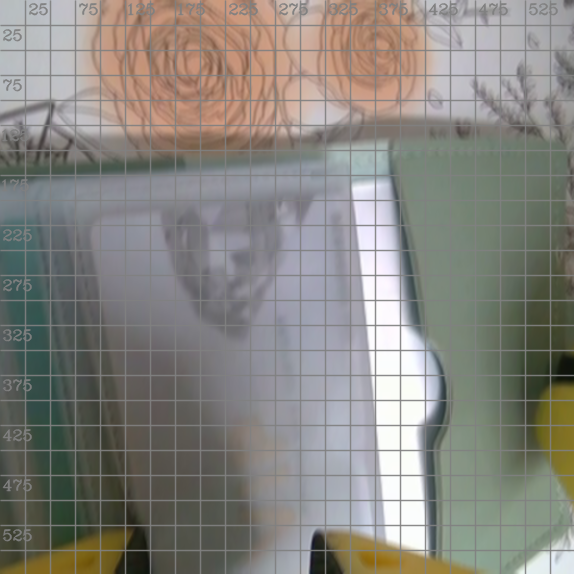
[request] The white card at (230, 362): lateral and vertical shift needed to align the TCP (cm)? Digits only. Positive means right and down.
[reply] (0.0, -2.5)
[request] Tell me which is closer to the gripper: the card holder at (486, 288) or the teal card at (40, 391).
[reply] teal card
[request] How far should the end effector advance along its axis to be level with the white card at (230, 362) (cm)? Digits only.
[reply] 2.1
